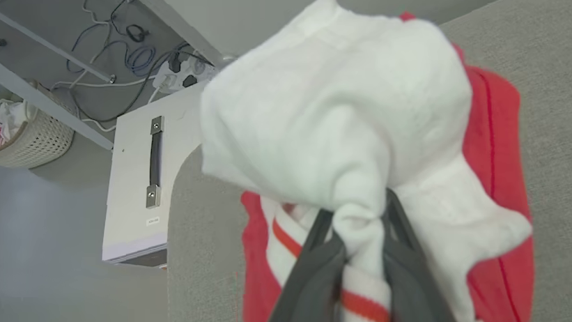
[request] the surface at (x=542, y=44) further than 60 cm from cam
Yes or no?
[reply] No
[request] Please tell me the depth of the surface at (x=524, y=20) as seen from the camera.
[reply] 27.6 cm.
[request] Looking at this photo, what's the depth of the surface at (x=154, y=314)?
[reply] The camera is 83.9 cm from the surface at (x=154, y=314).
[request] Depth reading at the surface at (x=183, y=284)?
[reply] About 36.1 cm.
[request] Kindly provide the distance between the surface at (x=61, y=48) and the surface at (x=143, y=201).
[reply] Around 69.2 cm, point to point.
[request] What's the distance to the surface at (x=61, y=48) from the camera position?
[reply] Approximately 111.7 cm.
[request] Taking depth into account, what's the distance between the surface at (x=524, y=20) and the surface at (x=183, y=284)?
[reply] Best guess: 41.5 cm.
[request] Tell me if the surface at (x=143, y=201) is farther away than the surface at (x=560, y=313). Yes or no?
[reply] Yes
